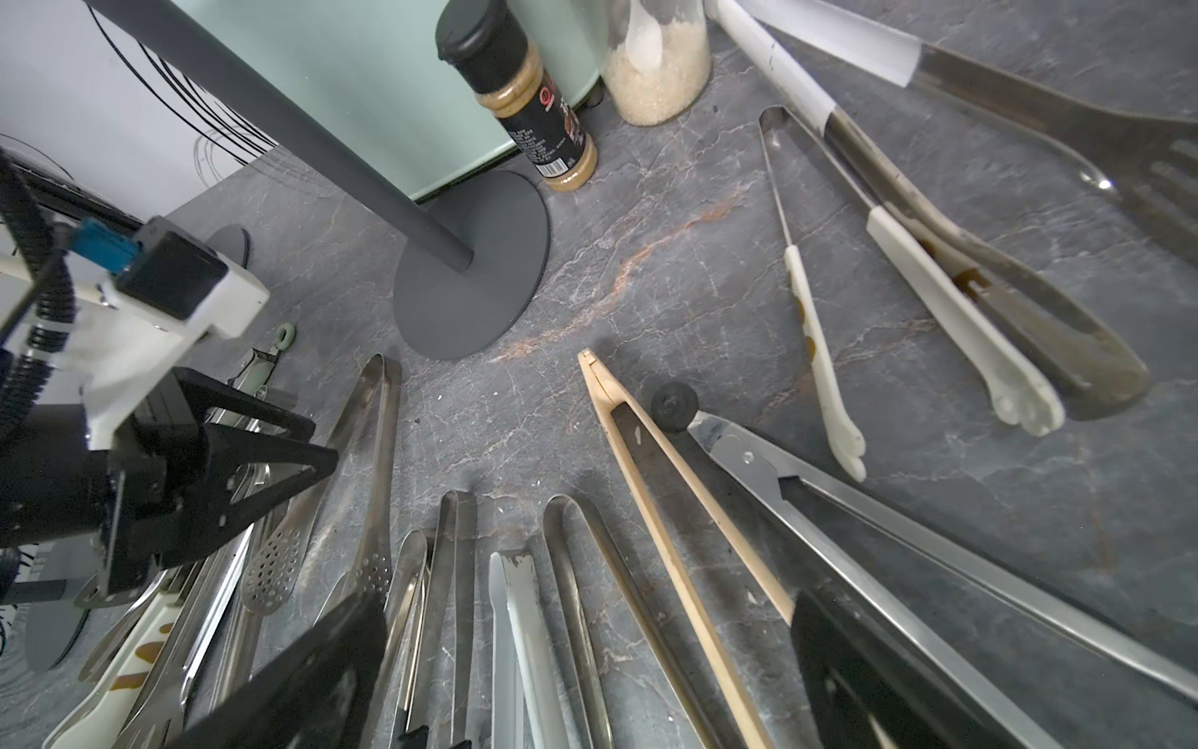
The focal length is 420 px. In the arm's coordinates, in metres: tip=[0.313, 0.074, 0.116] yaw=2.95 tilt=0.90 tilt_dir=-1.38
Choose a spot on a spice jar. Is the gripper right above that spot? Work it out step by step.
Spice jar: at (484, 45)
Going straight down, the gripper lands at: (680, 581)
Offset right in the image ≈ -0.055 m
Offset up in the image ≈ 0.212 m
Image right, in the arm's axes = (cos(yaw), sin(yaw)) = (cos(2.95), sin(2.95)) = (-0.982, 0.190)
Image up, in the arm's axes = (-sin(yaw), cos(yaw)) = (-0.190, -0.982)
Move = offset right · image right + offset up · image up = -0.055 · (-0.982, 0.190) + 0.212 · (-0.190, -0.982) = (0.014, -0.219) m
New position = tip + move = (0.313, 0.074) + (0.014, -0.219) = (0.327, -0.145) m
Length of the move = √(0.014² + (-0.219)²) = 0.219 m
Lined up (within 0.02 m)? 0.219 ≥ 0.02, so no
